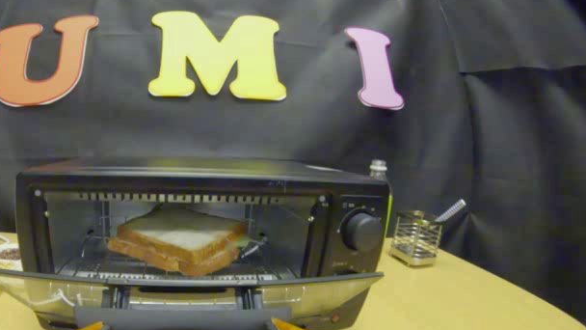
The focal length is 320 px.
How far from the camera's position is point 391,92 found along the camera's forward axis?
88.6cm

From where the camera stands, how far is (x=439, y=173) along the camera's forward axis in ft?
3.040

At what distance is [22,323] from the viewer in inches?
7.40

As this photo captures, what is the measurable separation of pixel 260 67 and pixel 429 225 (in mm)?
563

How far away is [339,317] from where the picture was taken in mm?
270

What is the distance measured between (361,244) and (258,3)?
0.834m

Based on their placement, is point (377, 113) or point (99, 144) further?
point (377, 113)

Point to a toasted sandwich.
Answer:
[178,239]

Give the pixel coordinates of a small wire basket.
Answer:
(415, 237)

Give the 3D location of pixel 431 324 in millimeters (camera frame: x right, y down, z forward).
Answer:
(193, 204, 320)

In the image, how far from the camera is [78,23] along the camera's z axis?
61.3cm

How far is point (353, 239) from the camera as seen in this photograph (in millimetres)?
243

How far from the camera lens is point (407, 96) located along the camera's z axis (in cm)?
91.5

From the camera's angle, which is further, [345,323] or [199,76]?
[199,76]

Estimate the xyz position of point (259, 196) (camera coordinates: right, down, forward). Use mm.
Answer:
(-24, 26, 224)

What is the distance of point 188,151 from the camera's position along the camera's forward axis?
0.684 m

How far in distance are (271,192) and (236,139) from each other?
518mm

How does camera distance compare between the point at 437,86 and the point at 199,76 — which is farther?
the point at 437,86

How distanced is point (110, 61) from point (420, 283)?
832 millimetres
